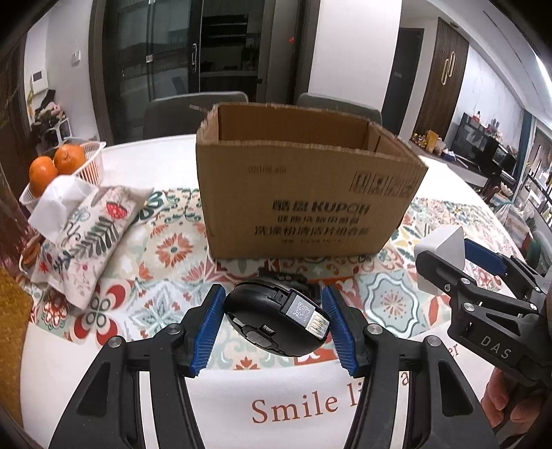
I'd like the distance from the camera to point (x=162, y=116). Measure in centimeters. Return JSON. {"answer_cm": 54.6}
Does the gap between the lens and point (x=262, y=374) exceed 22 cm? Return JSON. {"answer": false}
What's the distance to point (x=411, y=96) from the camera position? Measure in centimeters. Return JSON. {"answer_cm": 190.9}
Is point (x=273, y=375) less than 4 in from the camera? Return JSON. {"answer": false}
